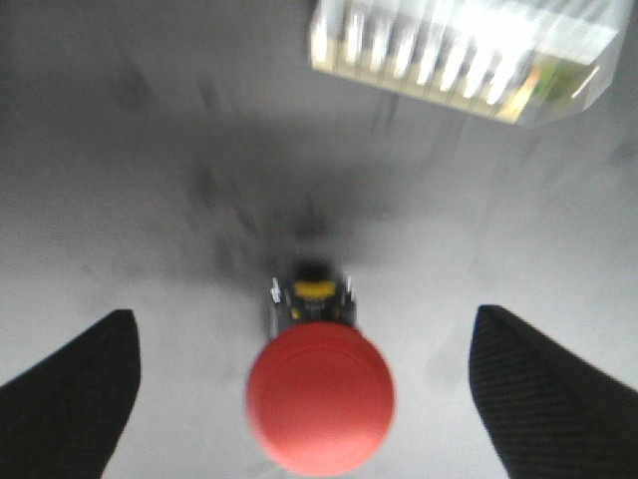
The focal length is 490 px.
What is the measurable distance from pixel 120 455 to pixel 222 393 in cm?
4.7

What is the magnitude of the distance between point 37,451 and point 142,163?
4.90 inches

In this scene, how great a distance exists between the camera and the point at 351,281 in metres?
0.190

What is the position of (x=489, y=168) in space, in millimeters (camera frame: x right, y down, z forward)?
(69, -19, 188)

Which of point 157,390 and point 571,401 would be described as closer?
point 571,401

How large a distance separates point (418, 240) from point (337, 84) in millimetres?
67

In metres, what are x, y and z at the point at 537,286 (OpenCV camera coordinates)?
(0.089, 0.026, 0.192)

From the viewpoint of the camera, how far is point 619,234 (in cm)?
19.1

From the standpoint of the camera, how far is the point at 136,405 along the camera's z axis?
19.3 centimetres

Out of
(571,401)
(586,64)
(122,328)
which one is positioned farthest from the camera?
(586,64)

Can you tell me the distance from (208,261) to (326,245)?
1.78 inches

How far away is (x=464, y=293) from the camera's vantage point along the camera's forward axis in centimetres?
19.1

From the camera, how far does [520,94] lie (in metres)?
0.183

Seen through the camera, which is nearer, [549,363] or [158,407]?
[549,363]

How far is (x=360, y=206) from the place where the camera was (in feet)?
0.615

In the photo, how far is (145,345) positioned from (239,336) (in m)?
0.036

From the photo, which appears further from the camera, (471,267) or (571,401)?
(471,267)

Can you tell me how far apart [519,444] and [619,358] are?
132 mm

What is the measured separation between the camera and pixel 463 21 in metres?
0.165

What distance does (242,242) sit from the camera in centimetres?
18.8

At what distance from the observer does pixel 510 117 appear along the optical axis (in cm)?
18.6

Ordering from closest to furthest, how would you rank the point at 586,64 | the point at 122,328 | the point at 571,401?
the point at 571,401
the point at 122,328
the point at 586,64

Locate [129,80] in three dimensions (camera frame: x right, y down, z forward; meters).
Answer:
(-0.065, -0.051, 0.182)
